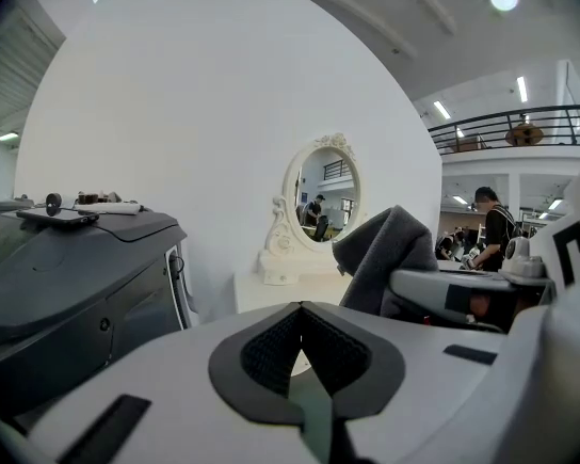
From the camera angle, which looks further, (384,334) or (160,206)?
(160,206)

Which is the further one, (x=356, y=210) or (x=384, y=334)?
(x=356, y=210)

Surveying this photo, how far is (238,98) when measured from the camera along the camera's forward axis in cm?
67.1

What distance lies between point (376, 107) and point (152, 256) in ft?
5.062

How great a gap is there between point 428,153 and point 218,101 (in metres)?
1.998

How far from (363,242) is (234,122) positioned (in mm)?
854

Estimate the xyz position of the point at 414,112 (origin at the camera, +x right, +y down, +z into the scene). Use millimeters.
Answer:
(1282, -1246, 1158)

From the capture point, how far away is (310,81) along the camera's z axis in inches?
30.08

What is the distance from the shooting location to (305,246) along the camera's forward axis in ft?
2.915

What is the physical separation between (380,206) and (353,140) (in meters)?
0.505

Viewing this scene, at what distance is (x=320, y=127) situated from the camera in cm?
83.7

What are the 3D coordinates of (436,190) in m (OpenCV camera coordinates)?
(1.713, -0.478, 1.435)

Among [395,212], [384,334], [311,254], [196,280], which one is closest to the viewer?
[384,334]

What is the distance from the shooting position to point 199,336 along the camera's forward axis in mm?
67

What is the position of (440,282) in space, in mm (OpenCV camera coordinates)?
(110, 38, 88)

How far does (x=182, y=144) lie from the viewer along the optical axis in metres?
0.633

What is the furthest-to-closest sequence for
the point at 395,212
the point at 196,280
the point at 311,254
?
the point at 311,254 > the point at 196,280 > the point at 395,212

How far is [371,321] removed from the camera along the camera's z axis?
77 millimetres

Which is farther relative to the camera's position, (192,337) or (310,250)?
(310,250)

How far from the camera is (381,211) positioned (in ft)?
3.516

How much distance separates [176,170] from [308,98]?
82.5 centimetres

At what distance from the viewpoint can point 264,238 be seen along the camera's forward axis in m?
0.843

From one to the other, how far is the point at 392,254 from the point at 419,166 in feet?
5.729
